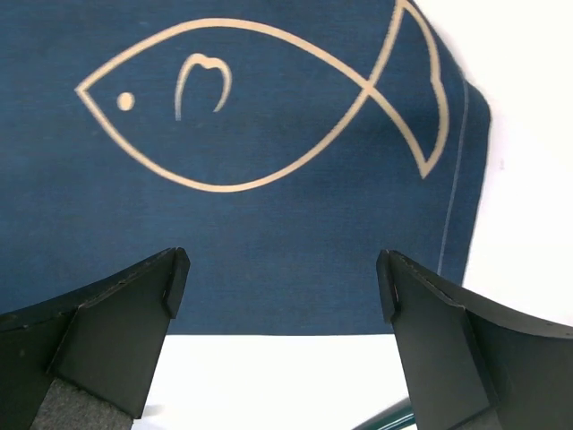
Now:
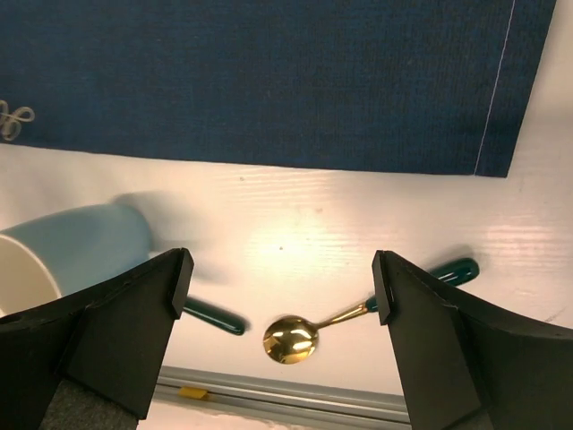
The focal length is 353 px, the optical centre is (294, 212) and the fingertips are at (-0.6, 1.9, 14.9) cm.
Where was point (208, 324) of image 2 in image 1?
out of view
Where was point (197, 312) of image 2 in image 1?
out of view
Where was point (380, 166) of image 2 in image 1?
[353, 330]
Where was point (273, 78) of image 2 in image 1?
[252, 264]
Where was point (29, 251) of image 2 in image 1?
out of view
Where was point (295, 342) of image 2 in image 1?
out of view
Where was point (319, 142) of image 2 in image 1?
[298, 315]
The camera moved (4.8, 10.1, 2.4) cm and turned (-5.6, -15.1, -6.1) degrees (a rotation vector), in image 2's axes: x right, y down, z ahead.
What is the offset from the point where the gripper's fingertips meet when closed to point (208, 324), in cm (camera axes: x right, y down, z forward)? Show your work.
Match in image 1: out of view, so can't triangulate
Depth by eye ≈ 33.6 cm
Right of the camera ≈ -8.3 cm
Down from the camera ≈ 10.8 cm
From the fingertips = (right, down, depth) − fingertips = (-8.3, 10.8, 33.6) − (-0.6, 1.9, 14.9) = (-7.7, 8.9, 18.7) cm
Between the fingers? no
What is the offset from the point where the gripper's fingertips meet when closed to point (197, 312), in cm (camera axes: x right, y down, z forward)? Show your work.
Match in image 1: out of view, so can't triangulate
Depth by eye ≈ 32.4 cm
Right of the camera = (x − centre x) × depth / focal length = (197 − 294) × 32.4 / 353 = -8.9 cm
Down from the camera = (y − centre y) × depth / focal length = (312 − 212) × 32.4 / 353 = 9.2 cm
From the fingertips = (right, down, depth) − fingertips = (-8.9, 9.2, 32.4) − (-0.6, 1.9, 14.9) = (-8.3, 7.3, 17.5) cm
Between the fingers? no
